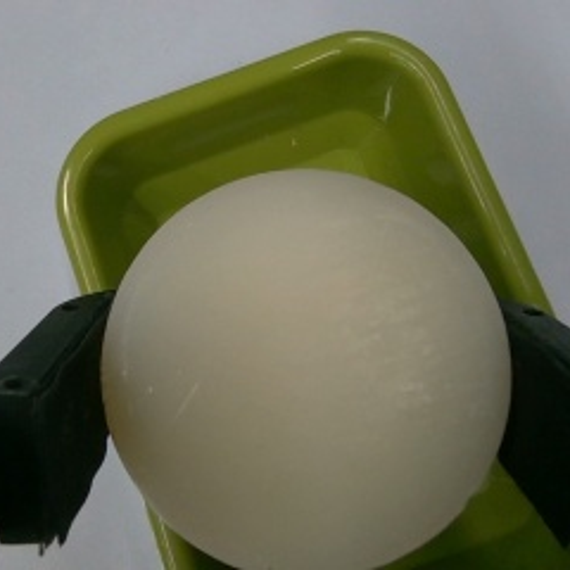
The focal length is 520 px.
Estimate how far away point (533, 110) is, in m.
0.147
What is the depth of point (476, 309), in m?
0.076
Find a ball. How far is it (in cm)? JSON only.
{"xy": [307, 366], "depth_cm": 7.2}
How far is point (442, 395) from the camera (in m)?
0.073
